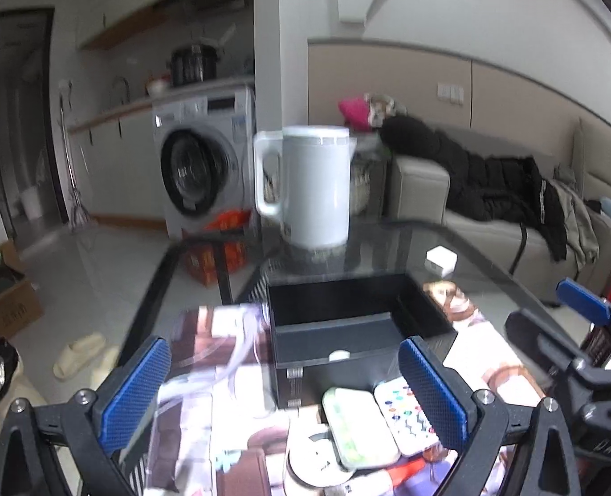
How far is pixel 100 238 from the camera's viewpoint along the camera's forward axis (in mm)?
1584

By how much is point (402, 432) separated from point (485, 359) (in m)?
0.175

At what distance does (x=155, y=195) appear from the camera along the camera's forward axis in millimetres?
1588

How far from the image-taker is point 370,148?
4.184ft

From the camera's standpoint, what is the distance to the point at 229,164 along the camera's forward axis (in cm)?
126.6

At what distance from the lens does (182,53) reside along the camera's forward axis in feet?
3.622

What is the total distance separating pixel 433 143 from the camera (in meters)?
1.043

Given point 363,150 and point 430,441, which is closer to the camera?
point 430,441

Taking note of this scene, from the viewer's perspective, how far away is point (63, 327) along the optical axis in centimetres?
80.5

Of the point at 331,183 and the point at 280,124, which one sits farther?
the point at 280,124

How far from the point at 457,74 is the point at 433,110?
0.314 meters

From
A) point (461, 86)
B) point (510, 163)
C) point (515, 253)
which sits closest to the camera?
point (515, 253)

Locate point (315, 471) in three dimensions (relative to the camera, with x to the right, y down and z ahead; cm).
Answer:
(1.2, 18.0, 16.6)

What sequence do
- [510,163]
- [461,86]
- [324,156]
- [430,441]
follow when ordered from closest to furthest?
1. [430,441]
2. [324,156]
3. [510,163]
4. [461,86]

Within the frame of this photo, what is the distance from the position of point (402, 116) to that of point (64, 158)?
2.488m

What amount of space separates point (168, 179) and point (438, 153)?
135.4cm

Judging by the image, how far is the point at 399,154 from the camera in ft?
3.779

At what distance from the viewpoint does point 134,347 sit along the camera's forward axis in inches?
11.54

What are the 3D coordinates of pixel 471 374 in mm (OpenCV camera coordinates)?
(201, 147, 257)

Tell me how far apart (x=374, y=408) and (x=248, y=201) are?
1224mm

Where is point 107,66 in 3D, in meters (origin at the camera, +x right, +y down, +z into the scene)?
(-1.808, -1.761, 1.624)

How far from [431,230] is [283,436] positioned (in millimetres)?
599

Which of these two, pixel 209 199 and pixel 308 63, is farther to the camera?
pixel 308 63
